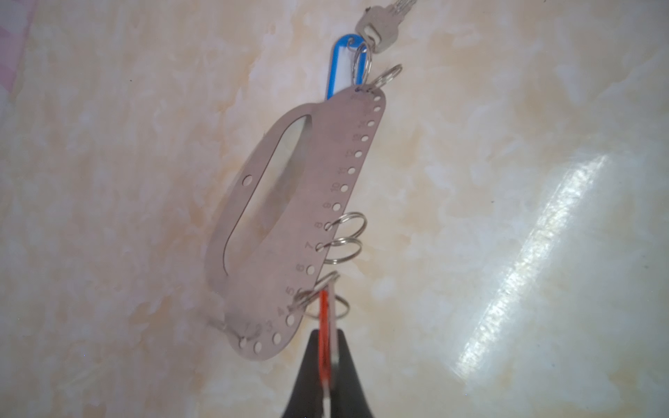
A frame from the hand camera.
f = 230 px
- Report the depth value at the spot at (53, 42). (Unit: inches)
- 8.4 inches
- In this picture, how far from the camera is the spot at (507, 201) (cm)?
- 13.9 centimetres
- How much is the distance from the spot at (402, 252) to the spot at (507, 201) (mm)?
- 67 millimetres
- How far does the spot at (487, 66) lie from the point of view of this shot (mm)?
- 139 millimetres
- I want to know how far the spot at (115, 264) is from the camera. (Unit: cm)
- 20.5 centimetres
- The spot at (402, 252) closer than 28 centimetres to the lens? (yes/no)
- Yes
